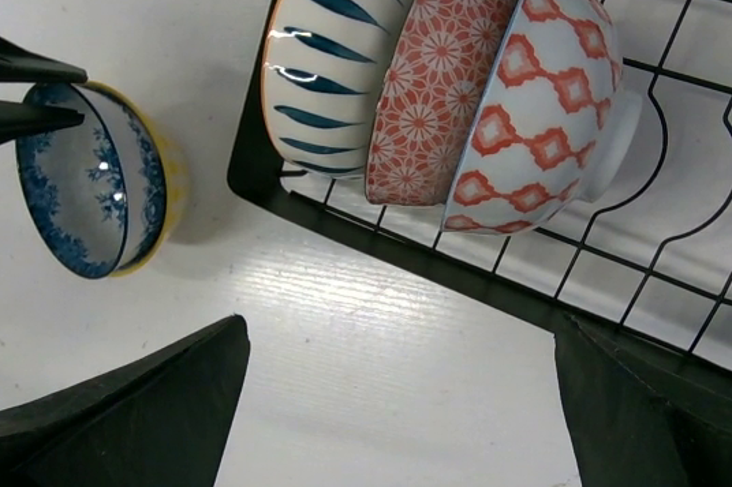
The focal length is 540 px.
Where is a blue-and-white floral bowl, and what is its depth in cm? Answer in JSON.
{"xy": [93, 178], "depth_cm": 36.7}
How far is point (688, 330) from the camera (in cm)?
28.3
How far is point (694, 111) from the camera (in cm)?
26.6
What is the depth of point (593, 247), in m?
0.28
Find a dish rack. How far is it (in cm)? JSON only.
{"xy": [705, 258], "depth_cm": 27.5}
